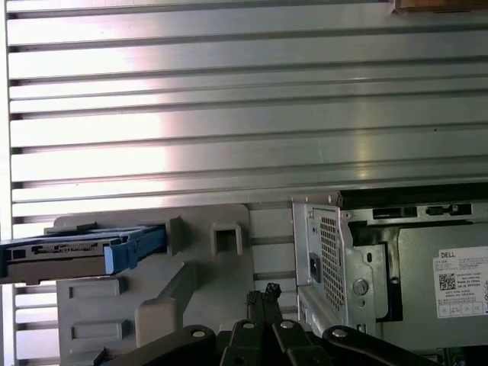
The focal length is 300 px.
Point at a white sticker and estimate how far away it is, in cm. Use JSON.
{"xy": [460, 268], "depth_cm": 18.7}
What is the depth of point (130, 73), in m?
0.348
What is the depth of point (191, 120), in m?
0.347
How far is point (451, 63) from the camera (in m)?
0.355
